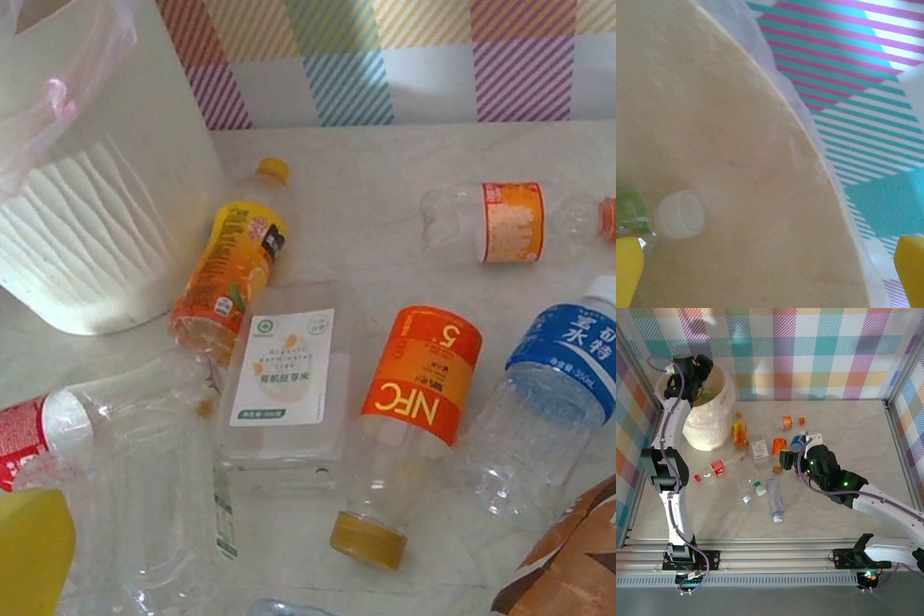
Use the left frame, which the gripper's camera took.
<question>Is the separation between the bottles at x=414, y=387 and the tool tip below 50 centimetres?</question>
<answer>yes</answer>
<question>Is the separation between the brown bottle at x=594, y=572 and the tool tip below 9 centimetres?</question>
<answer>no</answer>
